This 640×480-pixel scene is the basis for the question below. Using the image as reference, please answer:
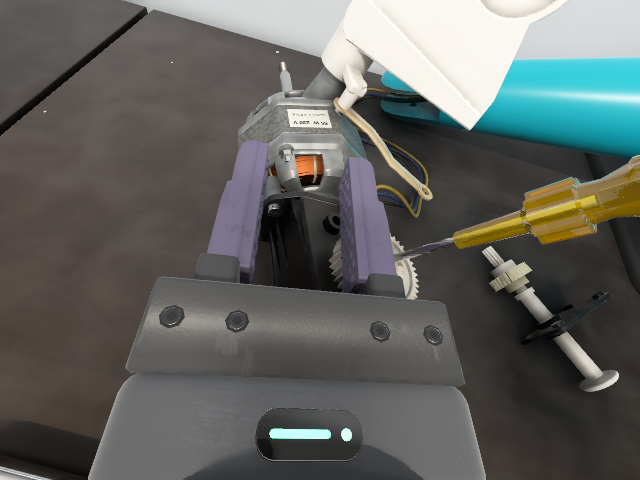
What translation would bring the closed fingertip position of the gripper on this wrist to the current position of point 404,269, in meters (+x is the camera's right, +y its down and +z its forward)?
(0.041, 0.043, 0.005)

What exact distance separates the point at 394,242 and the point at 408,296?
25 millimetres

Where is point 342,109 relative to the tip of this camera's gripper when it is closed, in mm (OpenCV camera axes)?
(17, -38, 36)

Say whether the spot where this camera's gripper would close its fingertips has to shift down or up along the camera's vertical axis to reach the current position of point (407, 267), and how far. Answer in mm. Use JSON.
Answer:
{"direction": "down", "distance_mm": 42}

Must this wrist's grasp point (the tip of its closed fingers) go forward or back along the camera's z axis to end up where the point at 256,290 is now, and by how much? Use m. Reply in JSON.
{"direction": "back", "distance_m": 0.057}

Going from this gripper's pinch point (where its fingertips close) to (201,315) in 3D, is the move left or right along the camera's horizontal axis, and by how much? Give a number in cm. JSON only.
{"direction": "left", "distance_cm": 1.9}

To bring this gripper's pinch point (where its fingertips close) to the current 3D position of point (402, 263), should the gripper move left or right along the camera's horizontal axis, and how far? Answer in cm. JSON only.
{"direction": "right", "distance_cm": 4.1}

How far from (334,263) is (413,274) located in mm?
37

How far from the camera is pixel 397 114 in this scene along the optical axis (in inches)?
11.17

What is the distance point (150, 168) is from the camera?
0.225 meters

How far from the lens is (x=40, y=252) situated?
181 millimetres

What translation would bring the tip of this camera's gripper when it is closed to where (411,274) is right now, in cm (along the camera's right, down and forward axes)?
(4.4, 4.5, 0.4)

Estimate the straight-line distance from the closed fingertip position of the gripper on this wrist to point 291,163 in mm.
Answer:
27

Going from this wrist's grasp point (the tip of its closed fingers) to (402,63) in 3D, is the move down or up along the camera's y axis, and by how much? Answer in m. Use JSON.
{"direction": "up", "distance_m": 0.053}

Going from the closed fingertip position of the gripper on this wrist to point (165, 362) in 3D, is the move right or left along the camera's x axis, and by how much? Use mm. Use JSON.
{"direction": "left", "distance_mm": 23}

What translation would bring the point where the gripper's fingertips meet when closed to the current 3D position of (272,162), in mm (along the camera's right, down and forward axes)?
(-18, -9, 29)

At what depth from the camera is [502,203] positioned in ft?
0.866

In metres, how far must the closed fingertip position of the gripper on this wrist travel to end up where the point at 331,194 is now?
0.040

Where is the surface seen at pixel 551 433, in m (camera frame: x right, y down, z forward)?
(0.130, 0.109, 0.175)
